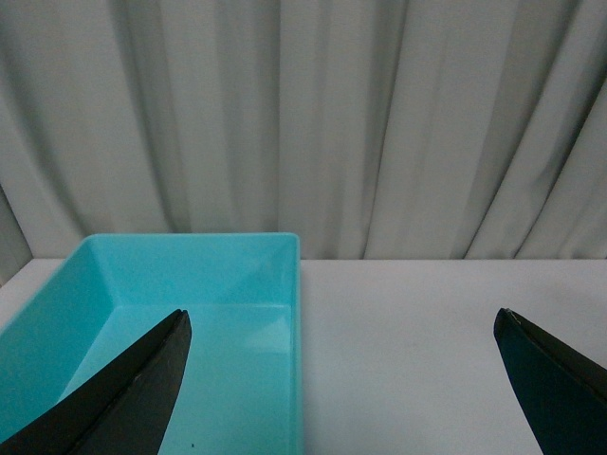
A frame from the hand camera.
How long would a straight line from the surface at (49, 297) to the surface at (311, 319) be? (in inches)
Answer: Approximately 10.9 inches
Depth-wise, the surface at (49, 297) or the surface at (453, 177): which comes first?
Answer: The surface at (49, 297)
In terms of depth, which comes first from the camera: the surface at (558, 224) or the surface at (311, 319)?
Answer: The surface at (311, 319)
